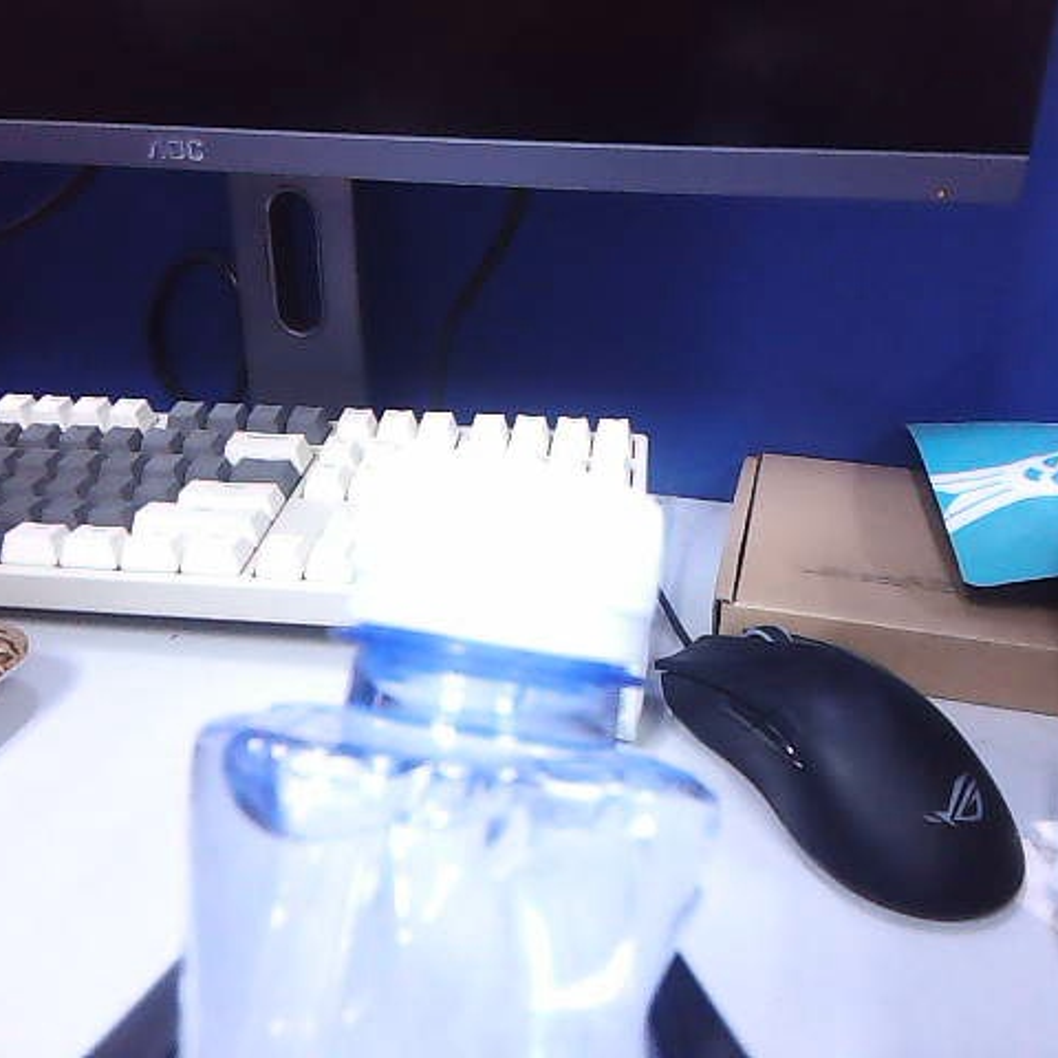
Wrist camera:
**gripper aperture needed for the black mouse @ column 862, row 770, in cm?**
5.6

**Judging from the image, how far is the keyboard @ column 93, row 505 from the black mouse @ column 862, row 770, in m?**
0.308

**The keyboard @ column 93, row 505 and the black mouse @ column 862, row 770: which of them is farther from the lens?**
keyboard

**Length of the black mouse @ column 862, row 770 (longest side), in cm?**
10.8

